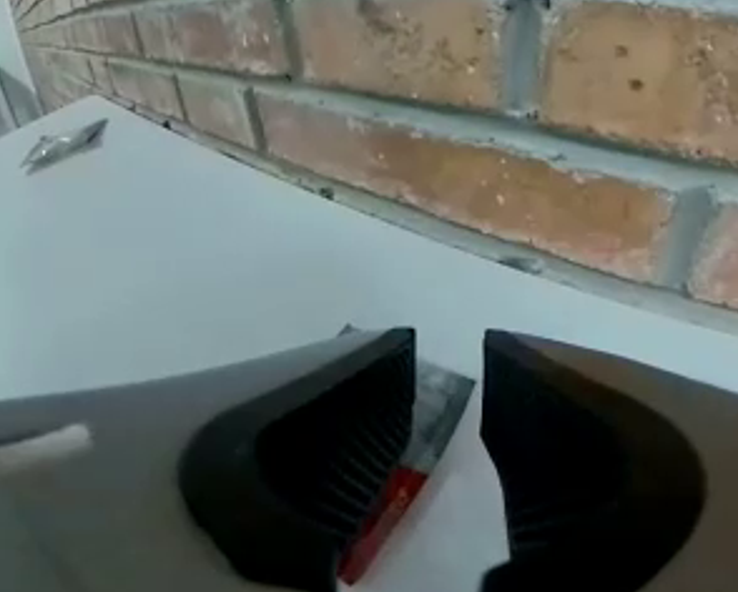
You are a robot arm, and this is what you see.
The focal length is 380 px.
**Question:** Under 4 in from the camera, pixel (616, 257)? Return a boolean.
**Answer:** false

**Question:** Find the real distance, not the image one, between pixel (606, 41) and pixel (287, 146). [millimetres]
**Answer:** I'd say 185 mm.

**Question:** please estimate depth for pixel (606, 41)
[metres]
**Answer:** The depth is 0.076 m.

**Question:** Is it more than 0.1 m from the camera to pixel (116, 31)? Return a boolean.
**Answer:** true

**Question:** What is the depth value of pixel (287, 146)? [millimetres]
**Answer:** Approximately 217 mm.

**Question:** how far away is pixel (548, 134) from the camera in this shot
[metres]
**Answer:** About 0.108 m.

